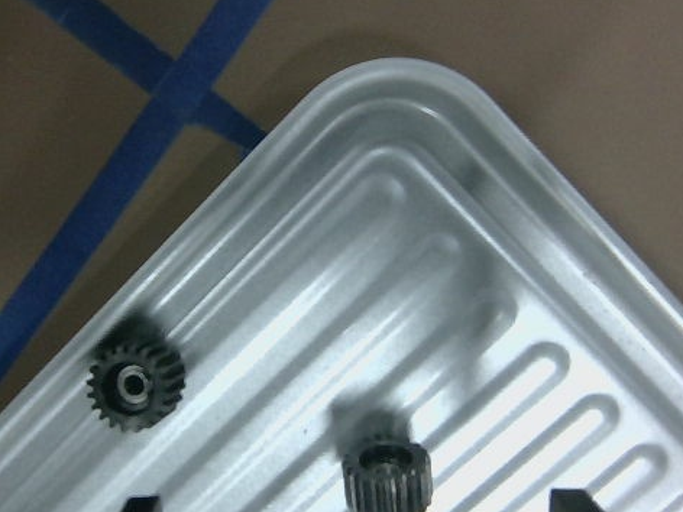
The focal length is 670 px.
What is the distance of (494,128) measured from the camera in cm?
15.5

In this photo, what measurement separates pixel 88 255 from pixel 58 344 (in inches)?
0.98

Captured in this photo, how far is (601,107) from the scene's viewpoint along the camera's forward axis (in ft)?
0.534

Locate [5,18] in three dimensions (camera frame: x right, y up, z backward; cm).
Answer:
(-7.7, 5.5, -15.1)

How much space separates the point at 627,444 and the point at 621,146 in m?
0.077

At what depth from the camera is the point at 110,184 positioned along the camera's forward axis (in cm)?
15.9

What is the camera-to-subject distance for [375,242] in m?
0.164

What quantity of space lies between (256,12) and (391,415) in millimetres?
104

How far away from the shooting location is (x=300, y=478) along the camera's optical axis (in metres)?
0.175

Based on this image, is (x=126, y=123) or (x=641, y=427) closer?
(x=126, y=123)

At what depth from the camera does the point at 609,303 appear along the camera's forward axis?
17.0 centimetres

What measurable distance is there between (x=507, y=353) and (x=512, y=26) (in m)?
0.078

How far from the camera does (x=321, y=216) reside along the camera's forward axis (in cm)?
16.2

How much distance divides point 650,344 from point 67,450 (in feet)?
0.495

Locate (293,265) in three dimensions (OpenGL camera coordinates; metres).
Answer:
(-0.012, -0.002, -0.164)

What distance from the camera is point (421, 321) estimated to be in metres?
0.169

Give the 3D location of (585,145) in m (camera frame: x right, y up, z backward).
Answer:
(0.058, 0.026, -0.164)

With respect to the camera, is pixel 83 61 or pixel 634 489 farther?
pixel 634 489

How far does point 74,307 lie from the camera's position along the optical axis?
165 millimetres
